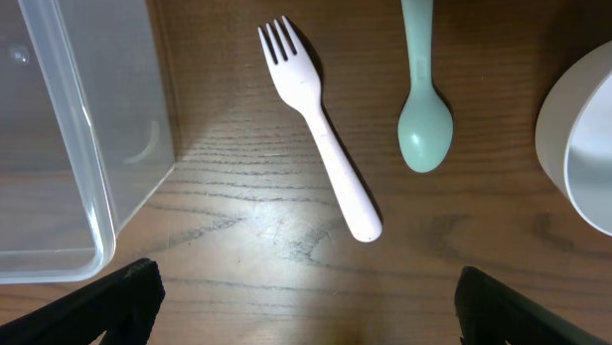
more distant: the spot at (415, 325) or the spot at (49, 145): spot at (415, 325)
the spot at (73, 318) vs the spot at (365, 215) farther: spot at (365, 215)
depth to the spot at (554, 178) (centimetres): 17.8
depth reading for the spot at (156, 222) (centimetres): 23.8
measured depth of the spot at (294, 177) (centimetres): 22.1
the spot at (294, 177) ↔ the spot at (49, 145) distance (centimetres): 16.7
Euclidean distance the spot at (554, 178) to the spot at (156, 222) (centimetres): 25.8
